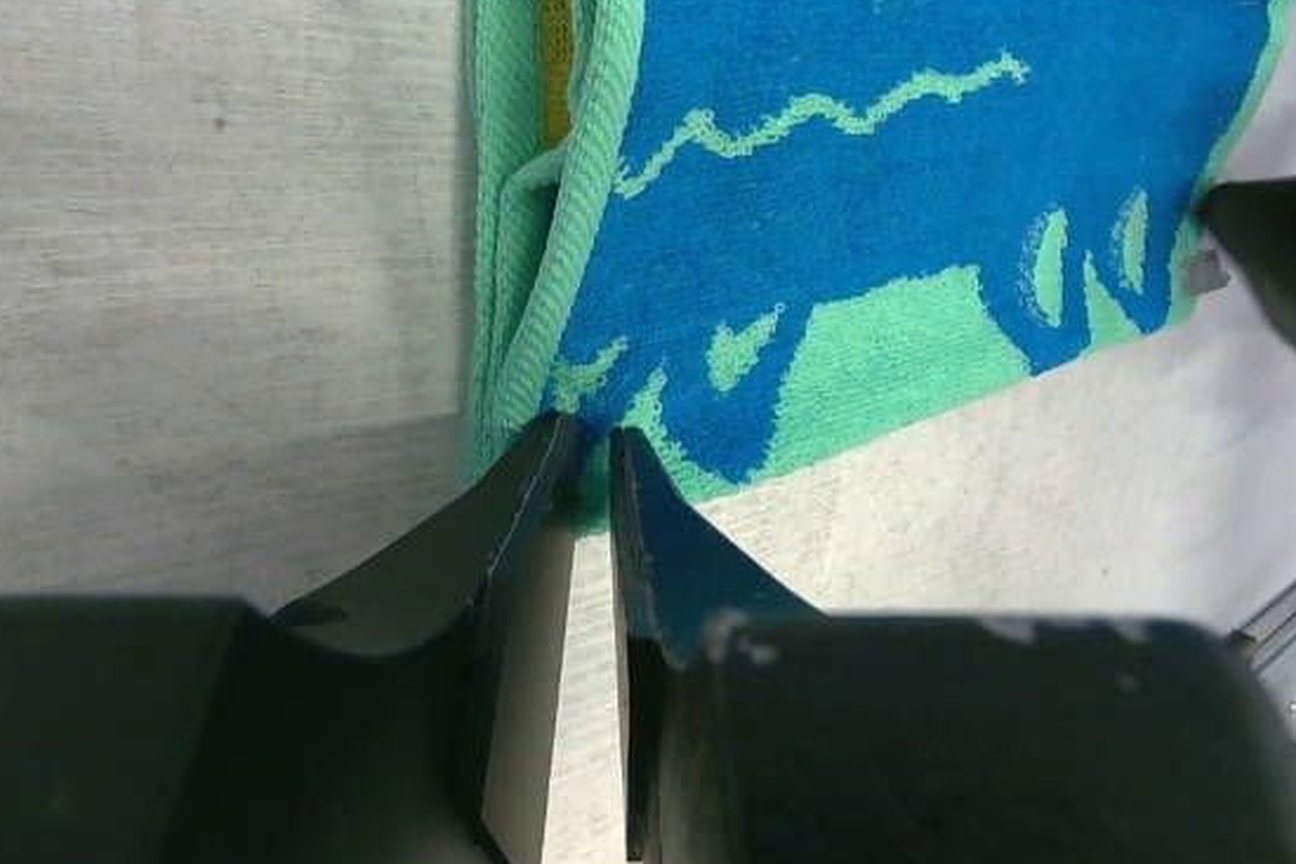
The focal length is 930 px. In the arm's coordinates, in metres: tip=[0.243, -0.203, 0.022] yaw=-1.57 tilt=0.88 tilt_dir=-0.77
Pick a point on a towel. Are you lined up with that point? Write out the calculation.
Towel: at (908, 208)
Going straight down, the gripper lands at: (583, 439)
Offset right in the image ≈ 0.081 m
Offset up in the image ≈ 0.029 m
Image right, in the arm's axes = (cos(yaw), sin(yaw)) = (cos(-1.57), sin(-1.57)) = (0.001, -1.000)
Image up, in the arm's axes = (-sin(yaw), cos(yaw)) = (1.000, 0.001)
Move = offset right × image right + offset up × image up = 0.081 × (0.001, -1.000) + 0.029 × (1.000, 0.001) = (0.029, -0.081) m
Goal = tip + move = (0.243, -0.203) + (0.029, -0.081) = (0.272, -0.284) m
Length of the move = √(0.029² + (-0.081)²) = 0.086 m
Lined up (within 0.02 m)? 0.086 ≥ 0.02, so no
